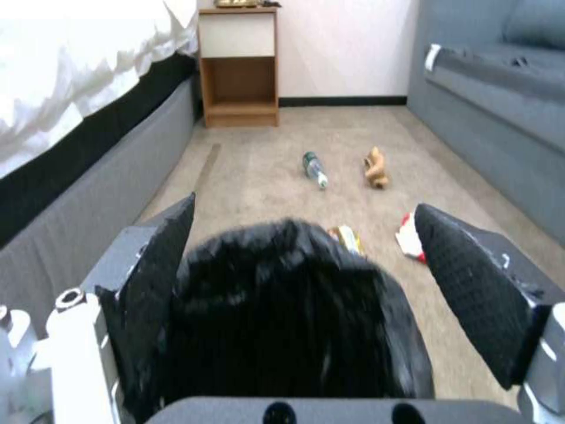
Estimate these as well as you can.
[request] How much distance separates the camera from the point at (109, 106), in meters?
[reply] ~0.818 meters
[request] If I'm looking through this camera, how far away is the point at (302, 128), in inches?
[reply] ~61.8 inches
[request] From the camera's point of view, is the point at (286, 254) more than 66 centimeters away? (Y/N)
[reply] N
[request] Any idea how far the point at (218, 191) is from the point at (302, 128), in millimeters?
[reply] ~676 millimeters
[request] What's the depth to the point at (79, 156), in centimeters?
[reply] ~68.6 centimeters
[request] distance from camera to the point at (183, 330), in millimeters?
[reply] ~318 millimeters
